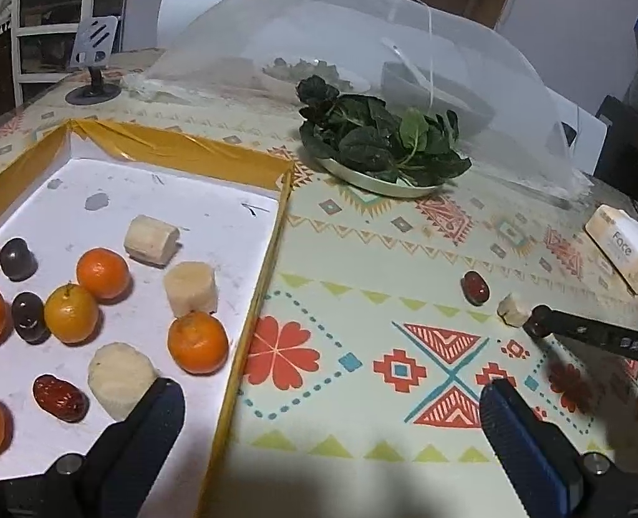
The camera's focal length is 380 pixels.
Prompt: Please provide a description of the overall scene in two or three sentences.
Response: A table covered with a patterned cloth holds a white-bottomed tray with yellow edges, in which orange fruits, dark round fruits, pale cut pieces and a wrinkled reddish-brown fruit are scattered. Behind it are a dish of dark green leaves and a large translucent plastic bag, while a reddish-brown fruit and a small pale piece lie on the cloth to the right. Black gripper parts are visible at the bottom and right edges of the image.

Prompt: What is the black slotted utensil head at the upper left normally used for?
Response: It is normally used for turning or lifting food during cooking.

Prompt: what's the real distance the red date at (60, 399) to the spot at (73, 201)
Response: It's about 18.4 cm.

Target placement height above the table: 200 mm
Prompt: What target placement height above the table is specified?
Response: The specified target placement height is 200 mm above the table.

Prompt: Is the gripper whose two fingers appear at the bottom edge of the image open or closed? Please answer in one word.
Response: Open

